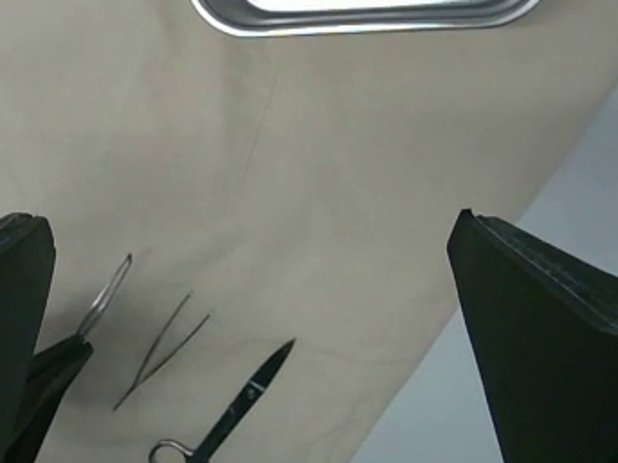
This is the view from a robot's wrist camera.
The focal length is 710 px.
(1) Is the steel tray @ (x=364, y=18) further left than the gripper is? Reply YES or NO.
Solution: NO
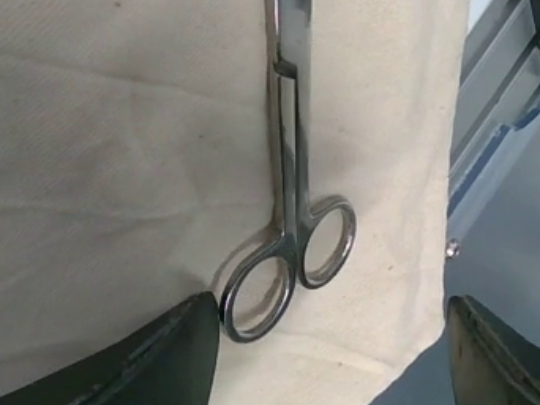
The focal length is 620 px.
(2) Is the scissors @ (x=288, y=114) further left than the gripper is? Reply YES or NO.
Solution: YES
